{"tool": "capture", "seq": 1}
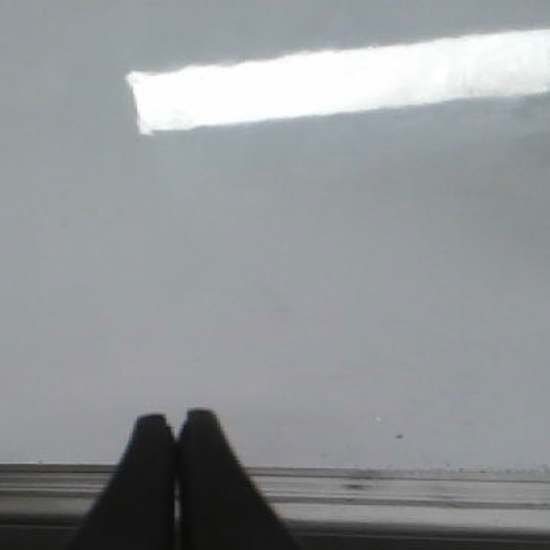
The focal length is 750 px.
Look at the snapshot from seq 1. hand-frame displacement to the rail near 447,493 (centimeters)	right by 9.0, down by 8.7 and forward by 10.7
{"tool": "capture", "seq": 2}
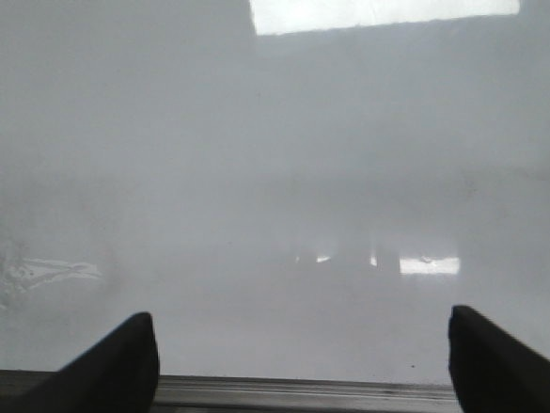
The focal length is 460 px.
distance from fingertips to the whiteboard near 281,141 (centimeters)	21.4
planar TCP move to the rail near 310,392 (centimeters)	right by 0.6 and down by 14.6
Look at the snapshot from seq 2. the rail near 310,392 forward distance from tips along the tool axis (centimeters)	14.7
